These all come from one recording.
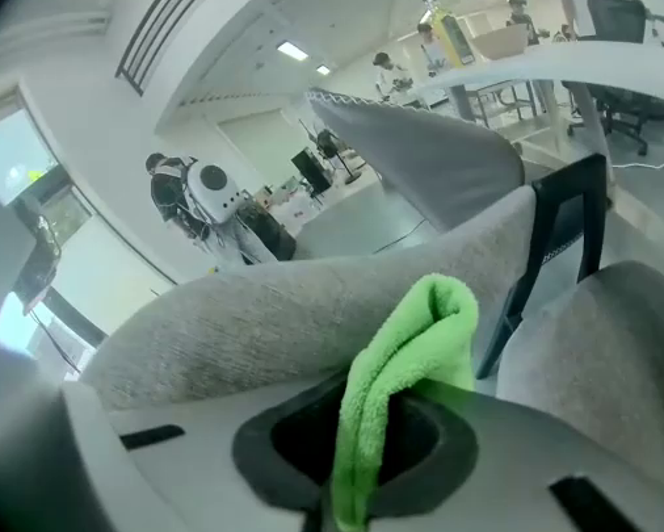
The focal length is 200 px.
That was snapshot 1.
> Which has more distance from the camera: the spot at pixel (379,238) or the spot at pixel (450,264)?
the spot at pixel (379,238)
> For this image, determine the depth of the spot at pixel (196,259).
approximately 202 cm
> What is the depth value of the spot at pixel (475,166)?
approximately 16 cm
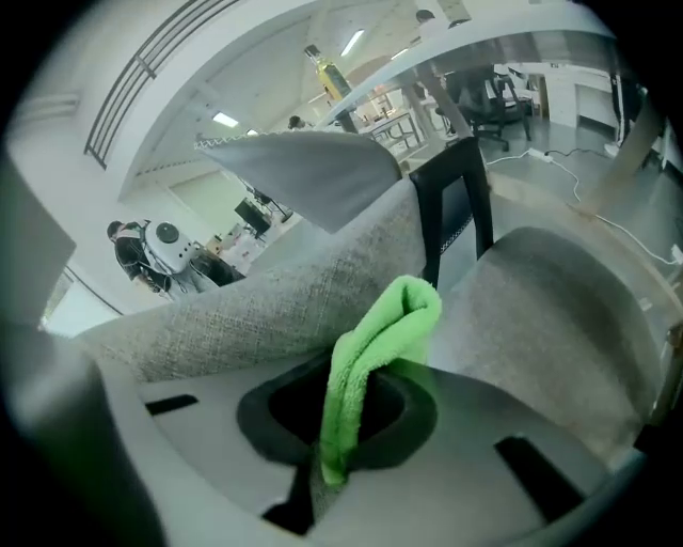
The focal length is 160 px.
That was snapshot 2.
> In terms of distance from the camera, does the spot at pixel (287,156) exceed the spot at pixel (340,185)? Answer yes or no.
no
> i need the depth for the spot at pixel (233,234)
approximately 251 cm
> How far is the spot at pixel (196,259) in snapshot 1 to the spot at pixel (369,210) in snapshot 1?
approximately 193 cm
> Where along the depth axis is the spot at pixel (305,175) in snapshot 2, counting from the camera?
approximately 16 cm
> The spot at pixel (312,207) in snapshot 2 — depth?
approximately 19 cm
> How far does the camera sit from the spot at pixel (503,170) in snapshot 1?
approximately 14 cm
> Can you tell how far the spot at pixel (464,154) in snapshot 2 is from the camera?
approximately 14 cm
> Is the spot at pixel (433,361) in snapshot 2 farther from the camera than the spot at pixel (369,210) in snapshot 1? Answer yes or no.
no
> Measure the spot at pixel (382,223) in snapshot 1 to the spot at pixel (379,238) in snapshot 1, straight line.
approximately 19 cm
